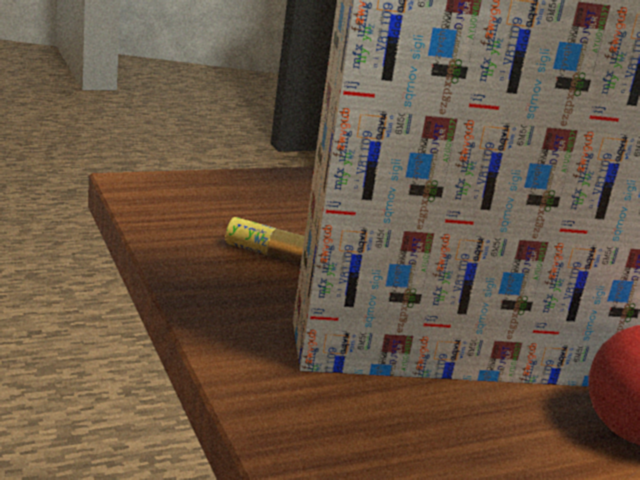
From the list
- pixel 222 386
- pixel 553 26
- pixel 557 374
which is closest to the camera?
pixel 553 26

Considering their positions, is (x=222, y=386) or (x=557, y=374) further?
(x=557, y=374)

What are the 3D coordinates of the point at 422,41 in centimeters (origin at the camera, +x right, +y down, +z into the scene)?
(4.6, -8.9, 42.2)

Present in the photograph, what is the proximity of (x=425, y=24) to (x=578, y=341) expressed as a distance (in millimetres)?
195

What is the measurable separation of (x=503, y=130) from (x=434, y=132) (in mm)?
33

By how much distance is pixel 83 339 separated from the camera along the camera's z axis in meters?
2.028

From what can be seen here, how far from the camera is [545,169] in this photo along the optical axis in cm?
45.6

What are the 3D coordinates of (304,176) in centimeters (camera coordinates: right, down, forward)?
(-1.2, -5.0, 74.6)

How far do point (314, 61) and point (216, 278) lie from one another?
2.634 meters

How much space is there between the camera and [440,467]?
1.434 ft

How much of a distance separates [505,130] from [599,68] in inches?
2.01

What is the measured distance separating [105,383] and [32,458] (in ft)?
0.858

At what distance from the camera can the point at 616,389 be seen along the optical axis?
1.487ft

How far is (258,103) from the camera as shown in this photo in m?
3.700

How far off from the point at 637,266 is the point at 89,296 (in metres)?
1.851

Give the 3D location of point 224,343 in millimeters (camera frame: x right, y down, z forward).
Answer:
(-52, 56, 509)

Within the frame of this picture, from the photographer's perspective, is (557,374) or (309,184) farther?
(309,184)

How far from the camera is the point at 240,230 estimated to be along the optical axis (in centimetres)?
60.6

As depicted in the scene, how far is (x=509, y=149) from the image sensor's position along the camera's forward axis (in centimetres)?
45.0

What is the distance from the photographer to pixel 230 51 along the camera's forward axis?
407.9cm

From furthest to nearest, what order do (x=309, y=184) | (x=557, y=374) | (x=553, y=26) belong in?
(x=309, y=184)
(x=557, y=374)
(x=553, y=26)

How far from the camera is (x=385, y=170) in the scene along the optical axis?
448 millimetres
